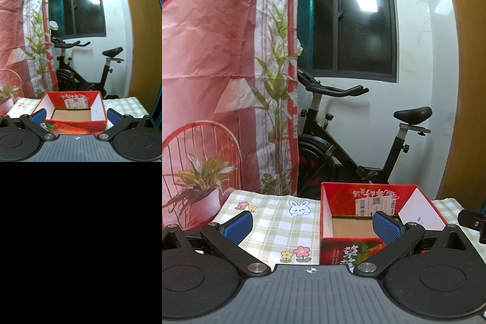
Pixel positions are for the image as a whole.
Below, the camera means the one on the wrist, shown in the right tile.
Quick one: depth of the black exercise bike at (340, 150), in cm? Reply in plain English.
The distance from the camera to the black exercise bike at (340, 150) is 124.2 cm.

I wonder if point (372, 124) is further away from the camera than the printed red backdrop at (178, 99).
Yep

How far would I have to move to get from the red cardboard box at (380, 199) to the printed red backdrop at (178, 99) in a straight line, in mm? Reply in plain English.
The printed red backdrop at (178, 99) lies at a distance from the red cardboard box at (380, 199) of about 671 mm.

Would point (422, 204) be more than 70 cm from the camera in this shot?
Nope

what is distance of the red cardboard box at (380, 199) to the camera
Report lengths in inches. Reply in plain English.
The red cardboard box at (380, 199) sits 21.8 in from the camera.

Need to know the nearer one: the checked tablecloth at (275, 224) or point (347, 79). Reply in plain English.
Of the two, the checked tablecloth at (275, 224) and point (347, 79), the one nearest the camera is the checked tablecloth at (275, 224).

